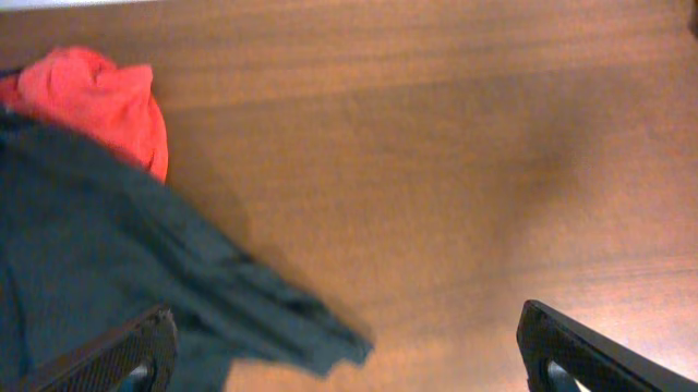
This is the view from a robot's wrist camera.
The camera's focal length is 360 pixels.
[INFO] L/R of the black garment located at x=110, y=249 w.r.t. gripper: left
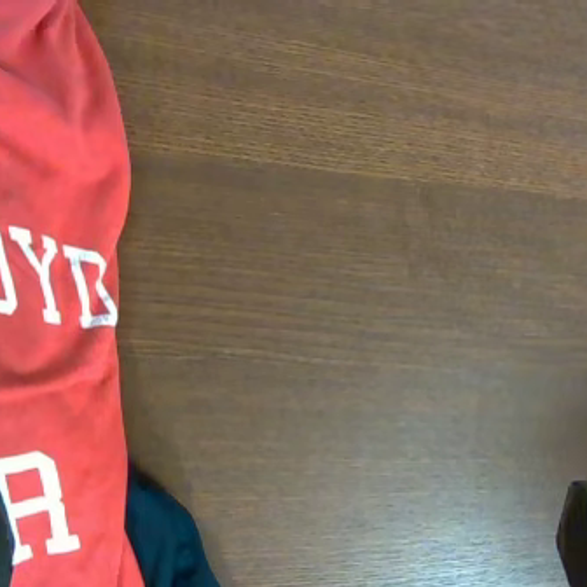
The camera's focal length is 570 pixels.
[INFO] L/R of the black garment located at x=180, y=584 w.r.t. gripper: left
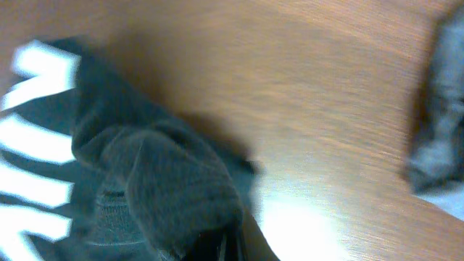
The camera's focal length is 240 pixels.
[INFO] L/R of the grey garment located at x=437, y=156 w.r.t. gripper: right
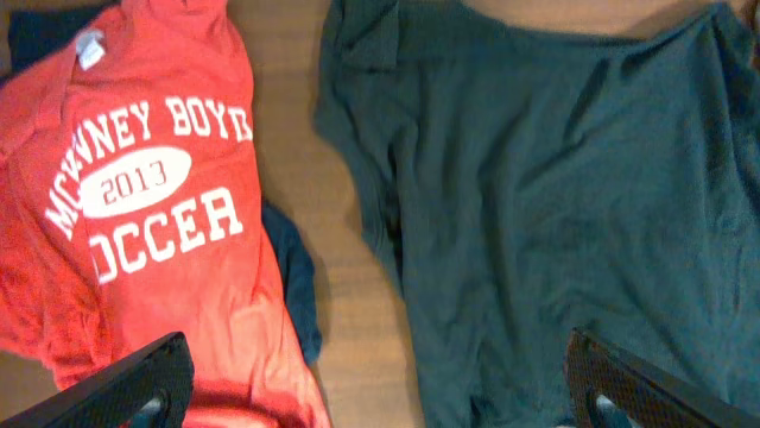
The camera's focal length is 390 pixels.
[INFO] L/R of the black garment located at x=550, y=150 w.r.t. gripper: right
